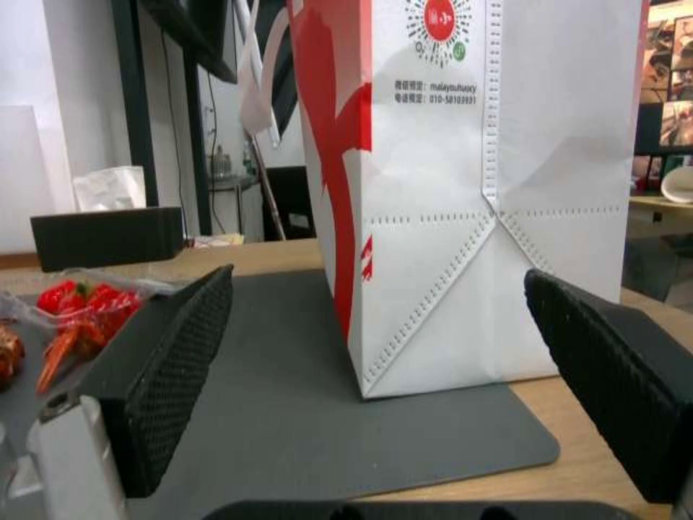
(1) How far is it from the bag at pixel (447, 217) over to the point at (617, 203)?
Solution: 11.5 cm
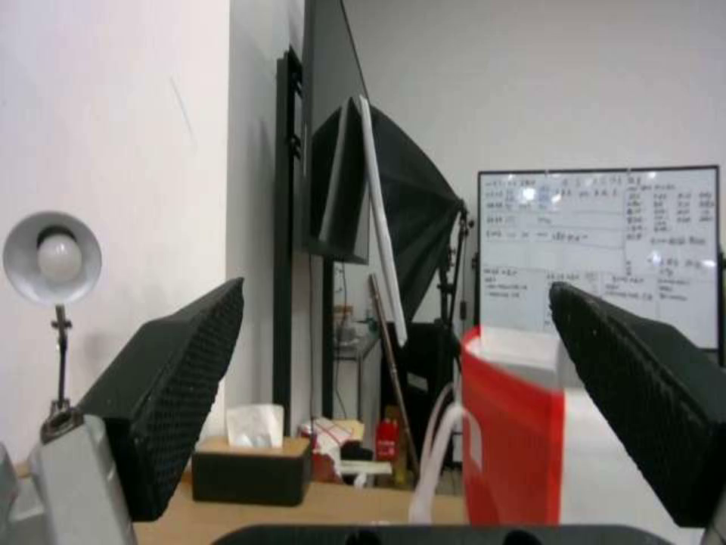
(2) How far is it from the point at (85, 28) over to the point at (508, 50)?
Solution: 245.9 cm
